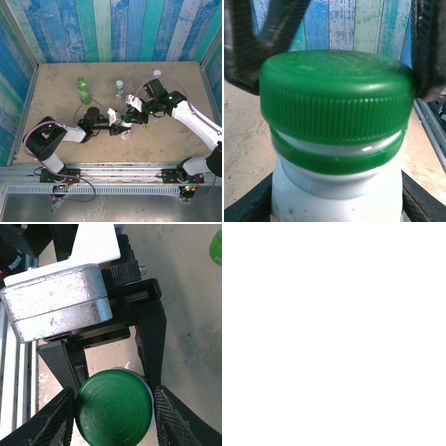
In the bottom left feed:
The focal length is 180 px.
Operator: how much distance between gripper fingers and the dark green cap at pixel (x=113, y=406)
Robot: 0.6 centimeters from the fingertips.
